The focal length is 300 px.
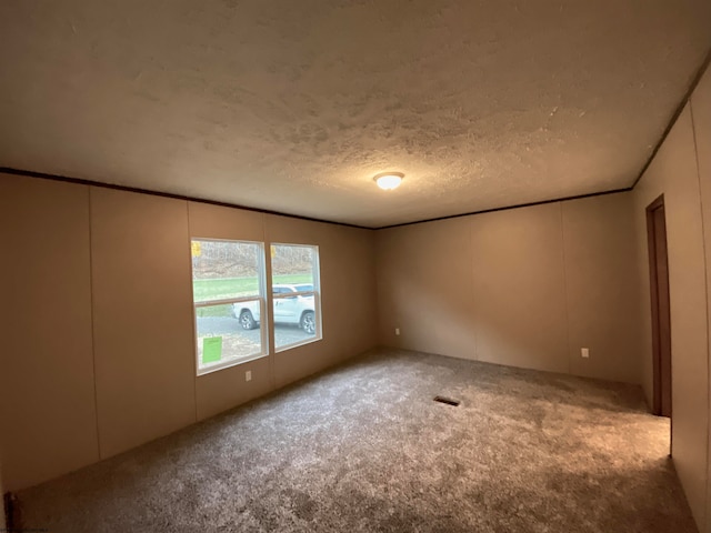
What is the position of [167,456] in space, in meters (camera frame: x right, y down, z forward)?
(-1.55, 1.57, 2.50)

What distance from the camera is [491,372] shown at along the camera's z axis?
13.5 ft

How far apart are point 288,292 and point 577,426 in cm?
346

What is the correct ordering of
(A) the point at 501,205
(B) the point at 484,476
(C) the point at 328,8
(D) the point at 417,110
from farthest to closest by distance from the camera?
(A) the point at 501,205 > (B) the point at 484,476 > (D) the point at 417,110 > (C) the point at 328,8

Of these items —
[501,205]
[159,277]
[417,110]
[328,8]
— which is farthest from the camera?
[501,205]

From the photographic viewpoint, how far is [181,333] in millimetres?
3059

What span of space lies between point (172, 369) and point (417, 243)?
152 inches

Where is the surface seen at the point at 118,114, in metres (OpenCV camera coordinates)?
(-1.18, -0.76, 1.51)

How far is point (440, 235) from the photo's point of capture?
4.92m

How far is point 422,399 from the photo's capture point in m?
3.39

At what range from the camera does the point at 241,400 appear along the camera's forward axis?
349 cm

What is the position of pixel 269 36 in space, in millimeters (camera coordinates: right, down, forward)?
(-295, -791, 1040)

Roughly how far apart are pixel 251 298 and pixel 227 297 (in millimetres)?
302

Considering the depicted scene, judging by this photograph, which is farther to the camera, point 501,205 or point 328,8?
point 501,205

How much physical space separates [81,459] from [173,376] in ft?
2.69

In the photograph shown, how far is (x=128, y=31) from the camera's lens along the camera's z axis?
99cm

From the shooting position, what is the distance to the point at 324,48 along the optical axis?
1.11 meters

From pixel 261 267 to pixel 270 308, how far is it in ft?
1.75

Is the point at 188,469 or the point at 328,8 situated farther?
the point at 188,469

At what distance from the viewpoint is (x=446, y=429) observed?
9.02 feet

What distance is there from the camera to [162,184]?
8.86 feet

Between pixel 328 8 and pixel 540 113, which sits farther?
pixel 540 113

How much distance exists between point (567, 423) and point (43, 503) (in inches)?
160
